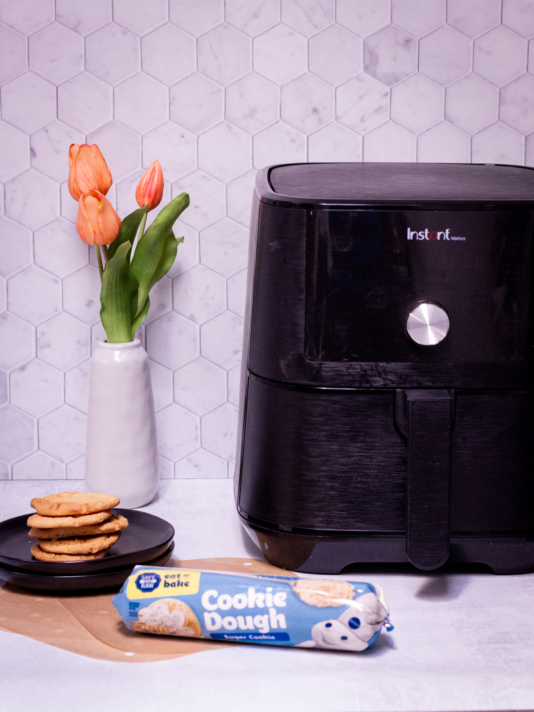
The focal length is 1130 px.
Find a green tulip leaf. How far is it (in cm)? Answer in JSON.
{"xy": [157, 248], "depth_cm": 107.3}
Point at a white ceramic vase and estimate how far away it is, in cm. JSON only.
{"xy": [121, 424], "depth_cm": 105.9}
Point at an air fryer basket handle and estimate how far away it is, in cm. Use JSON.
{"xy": [426, 472], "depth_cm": 86.9}
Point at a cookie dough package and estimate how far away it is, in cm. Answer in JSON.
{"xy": [254, 608], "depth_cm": 80.7}
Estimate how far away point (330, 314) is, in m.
0.880
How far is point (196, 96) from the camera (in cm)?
112.8
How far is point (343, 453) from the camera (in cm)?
89.2
